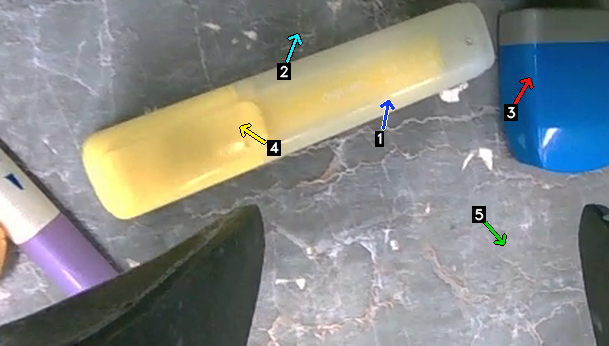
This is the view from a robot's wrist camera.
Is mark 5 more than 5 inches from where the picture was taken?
yep
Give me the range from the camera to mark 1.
around 7.2 inches
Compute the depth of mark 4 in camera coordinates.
around 6.7 inches
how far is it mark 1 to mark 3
around 1.7 inches
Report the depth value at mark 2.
around 7.4 inches
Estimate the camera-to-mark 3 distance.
around 7.2 inches
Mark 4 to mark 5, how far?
around 3.9 inches
